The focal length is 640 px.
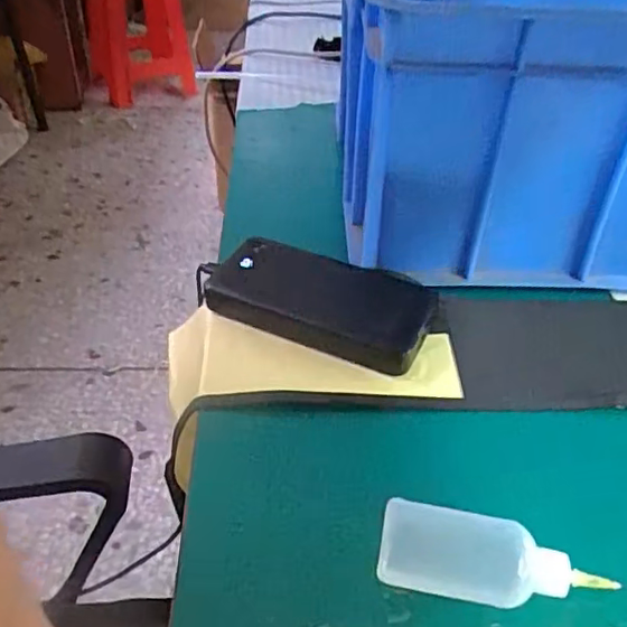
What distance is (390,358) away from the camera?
407 mm

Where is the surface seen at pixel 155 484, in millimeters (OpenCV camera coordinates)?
(-304, 328, 1238)

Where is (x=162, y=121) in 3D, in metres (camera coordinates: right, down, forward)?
(-0.615, -0.786, 2.610)

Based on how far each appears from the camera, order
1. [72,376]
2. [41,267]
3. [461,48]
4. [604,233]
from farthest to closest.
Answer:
[41,267]
[72,376]
[604,233]
[461,48]

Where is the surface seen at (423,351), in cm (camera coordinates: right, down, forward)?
(7.5, 2.5, 43.3)

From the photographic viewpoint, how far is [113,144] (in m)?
2.624

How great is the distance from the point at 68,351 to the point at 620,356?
1.358 meters

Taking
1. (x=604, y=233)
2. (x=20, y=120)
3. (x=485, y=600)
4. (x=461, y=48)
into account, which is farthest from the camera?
(x=20, y=120)

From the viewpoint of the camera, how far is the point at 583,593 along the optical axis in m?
0.301

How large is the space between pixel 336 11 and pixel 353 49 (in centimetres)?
62.3

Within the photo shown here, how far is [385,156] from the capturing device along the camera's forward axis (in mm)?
453

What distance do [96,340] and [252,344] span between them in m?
1.193

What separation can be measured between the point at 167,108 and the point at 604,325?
254.6 cm

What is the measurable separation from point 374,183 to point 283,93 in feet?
1.325

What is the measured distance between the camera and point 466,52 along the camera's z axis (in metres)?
0.366

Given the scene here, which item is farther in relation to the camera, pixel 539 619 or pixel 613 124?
pixel 613 124

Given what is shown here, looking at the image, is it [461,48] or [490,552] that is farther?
[461,48]

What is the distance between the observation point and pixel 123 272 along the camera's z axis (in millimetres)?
1741

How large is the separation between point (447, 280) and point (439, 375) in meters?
0.088

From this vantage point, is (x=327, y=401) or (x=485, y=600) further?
(x=327, y=401)

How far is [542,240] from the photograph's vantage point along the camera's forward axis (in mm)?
469

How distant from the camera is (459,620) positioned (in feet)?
0.958

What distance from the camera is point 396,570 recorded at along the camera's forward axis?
0.980 feet
